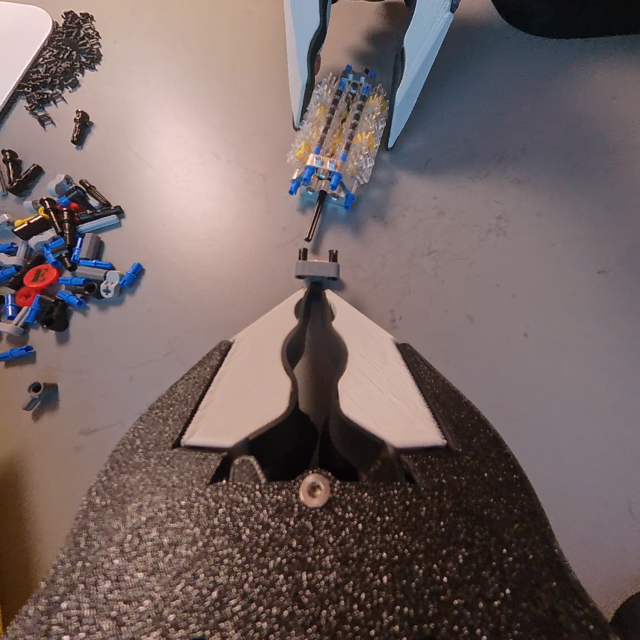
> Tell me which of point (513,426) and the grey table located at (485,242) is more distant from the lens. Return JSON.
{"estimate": "grey table located at (485,242)"}
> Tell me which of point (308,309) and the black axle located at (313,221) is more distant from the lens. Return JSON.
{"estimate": "black axle located at (313,221)"}
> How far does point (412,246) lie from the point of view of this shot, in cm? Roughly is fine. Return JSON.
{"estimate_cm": 17}
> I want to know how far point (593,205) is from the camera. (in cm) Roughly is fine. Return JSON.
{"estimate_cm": 18}
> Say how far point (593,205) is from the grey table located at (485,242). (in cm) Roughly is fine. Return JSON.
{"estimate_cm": 8}
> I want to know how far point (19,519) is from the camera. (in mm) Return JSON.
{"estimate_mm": 123}
